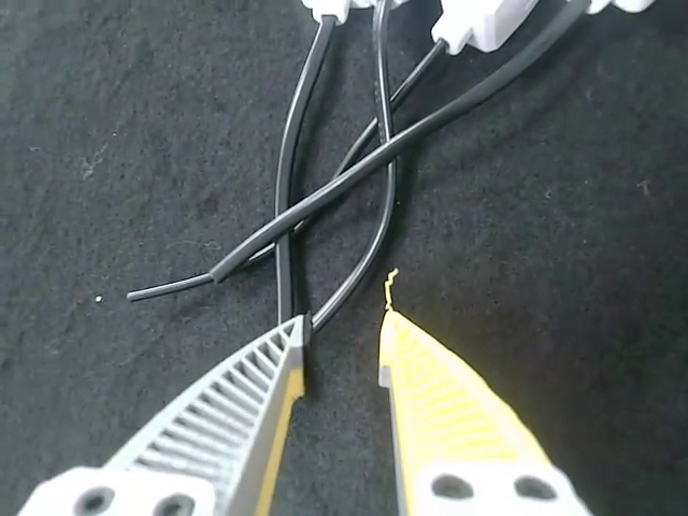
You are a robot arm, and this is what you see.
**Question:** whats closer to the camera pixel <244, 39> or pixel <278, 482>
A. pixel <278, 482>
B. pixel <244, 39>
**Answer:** A

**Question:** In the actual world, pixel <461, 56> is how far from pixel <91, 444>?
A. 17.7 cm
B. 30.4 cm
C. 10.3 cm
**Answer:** A

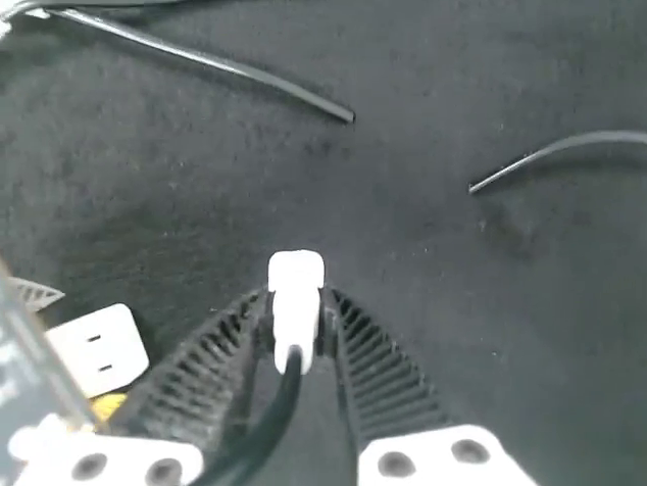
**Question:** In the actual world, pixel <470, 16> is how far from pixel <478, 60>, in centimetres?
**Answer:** 1.8 cm.

